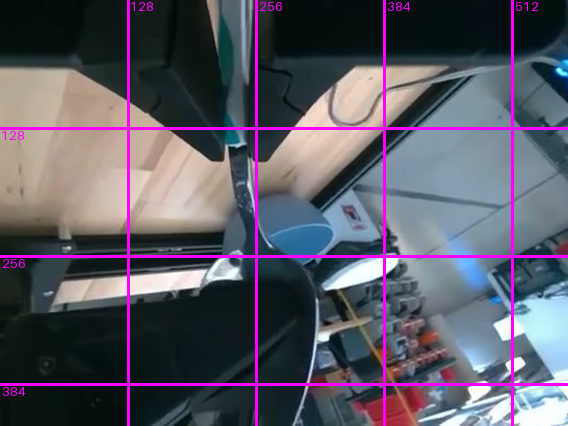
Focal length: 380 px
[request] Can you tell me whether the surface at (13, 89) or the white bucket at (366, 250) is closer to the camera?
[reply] I'd say the surface at (13, 89).
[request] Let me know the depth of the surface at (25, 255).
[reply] I'd say 361 millimeters.
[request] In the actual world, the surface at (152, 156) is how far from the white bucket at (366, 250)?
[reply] It comes to 1688 millimeters.
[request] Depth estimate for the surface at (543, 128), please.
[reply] 2254 millimeters from the camera.
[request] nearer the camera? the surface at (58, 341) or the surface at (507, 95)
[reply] the surface at (58, 341)
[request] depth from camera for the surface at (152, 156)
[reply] That's 348 millimeters.
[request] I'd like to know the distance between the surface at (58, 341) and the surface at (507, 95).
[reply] Roughly 2591 millimeters in a straight line.
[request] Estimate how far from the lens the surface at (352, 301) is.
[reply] 2675 millimeters.
